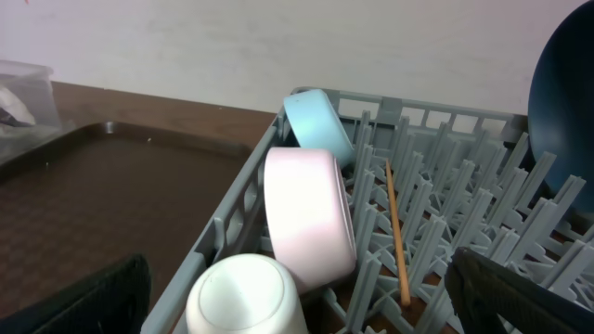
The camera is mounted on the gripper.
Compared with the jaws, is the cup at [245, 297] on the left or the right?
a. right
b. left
b. left
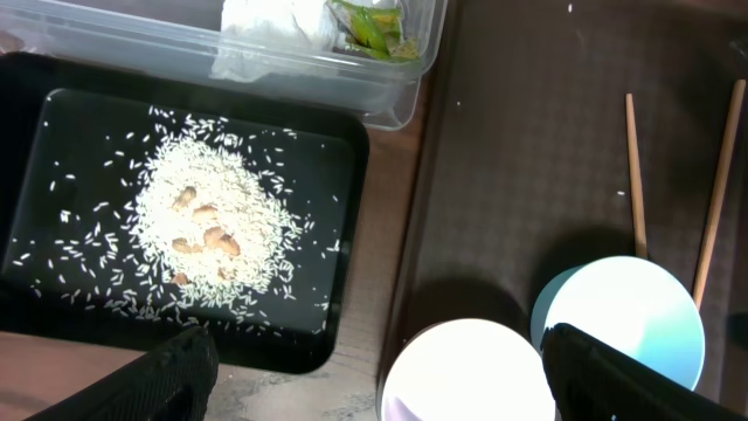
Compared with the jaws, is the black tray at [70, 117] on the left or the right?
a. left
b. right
a. left
